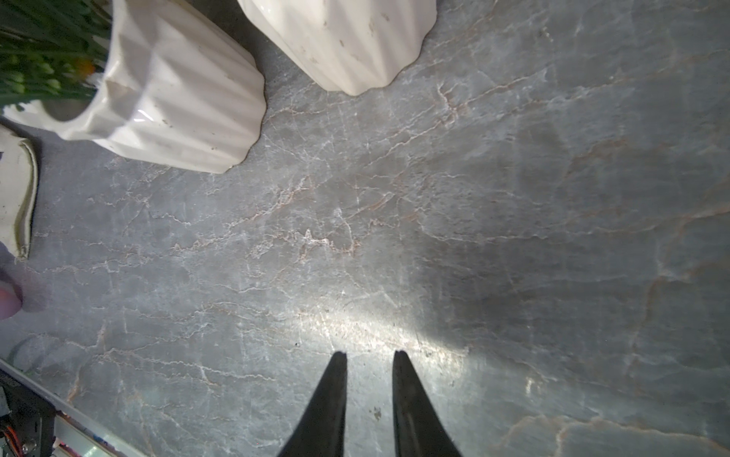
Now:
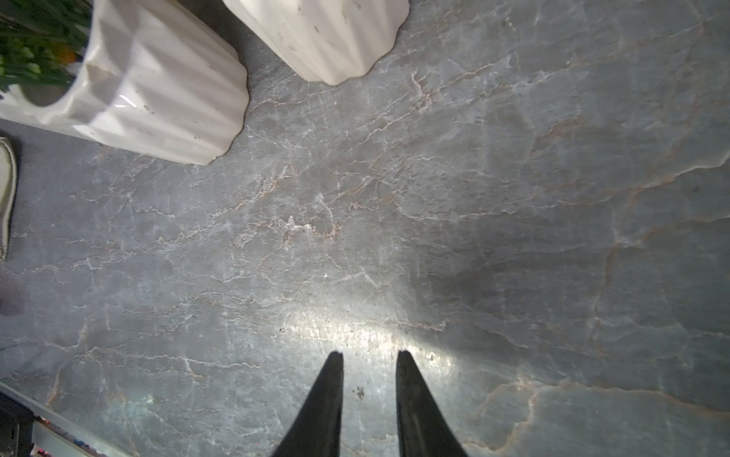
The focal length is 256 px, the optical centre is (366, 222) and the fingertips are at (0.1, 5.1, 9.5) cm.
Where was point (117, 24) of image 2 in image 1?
[136, 38]
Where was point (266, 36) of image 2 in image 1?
[287, 49]
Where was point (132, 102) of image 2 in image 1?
[151, 116]
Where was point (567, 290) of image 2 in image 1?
[603, 322]
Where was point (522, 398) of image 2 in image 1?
[549, 432]
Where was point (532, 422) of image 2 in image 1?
out of view
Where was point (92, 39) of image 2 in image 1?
[111, 54]
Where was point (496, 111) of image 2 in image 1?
[529, 128]
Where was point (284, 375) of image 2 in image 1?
[300, 390]
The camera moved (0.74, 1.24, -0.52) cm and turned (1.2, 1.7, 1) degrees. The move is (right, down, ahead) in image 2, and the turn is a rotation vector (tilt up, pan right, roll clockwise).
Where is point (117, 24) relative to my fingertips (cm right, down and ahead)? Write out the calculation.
In image 1: (136, 38)
Lens distortion: small
Without the rotation = (136, 38) rotated by (-1.2, -1.7, -1) degrees = (122, 45)
Shift in y = 45 - 24 = 21 px
Pixels from centre = 45 - 222 = -177 px
Depth = (focal length × move down - pixels from centre × move ahead) / shift = (256 × 1.24 - (-177) × (-0.52)) / 21 = (317.44 - 92.04) / 21 = 225.4 / 21 = 10.7 cm
Right of the camera ≈ -10.5 cm
Down from the camera ≈ -7.7 cm
Offset = (right, down, depth) - fingertips = (-10.5, -7.7, 10.7) - (0.1, 5.1, 9.5) = (-10.6, -12.8, 1.2) cm
Between the fingers? no
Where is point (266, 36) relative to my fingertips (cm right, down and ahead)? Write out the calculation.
In image 1: (287, 49)
Lens distortion: small, but non-square pixels can throw off triangulation
Estimated depth ≈ 13.1 cm
Right of the camera ≈ -5.1 cm
Down from the camera ≈ -8.8 cm
Offset = (right, down, depth) - fingertips = (-5.1, -8.8, 13.1) - (0.1, 5.1, 9.5) = (-5.2, -13.9, 3.6) cm
Between the fingers? no
